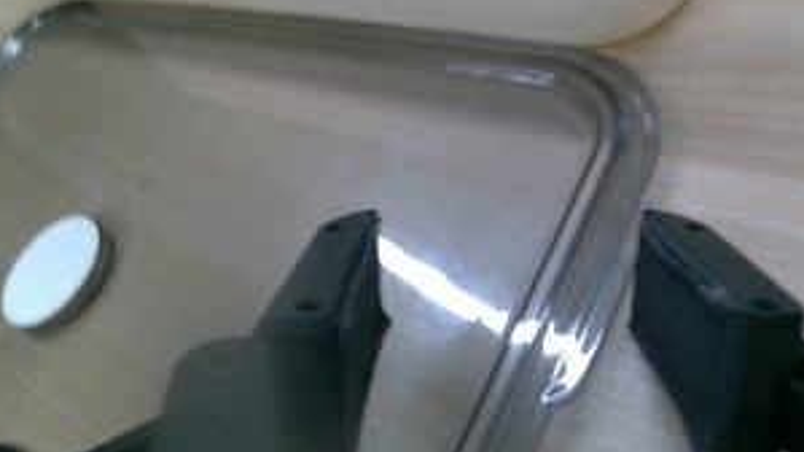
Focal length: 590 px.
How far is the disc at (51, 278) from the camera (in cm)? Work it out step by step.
Physical size ≈ 3.6 cm
Endpoints: (8, 322), (103, 227)
Apparent size = √((103 − 8)² + (322 − 227)²) = 134 px
Distance from the camera = focal length × physical size / apparent size = 590 × 3.6 / 134 = 15.9 cm
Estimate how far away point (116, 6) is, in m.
0.253
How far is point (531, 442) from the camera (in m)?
0.105
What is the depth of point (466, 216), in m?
0.134
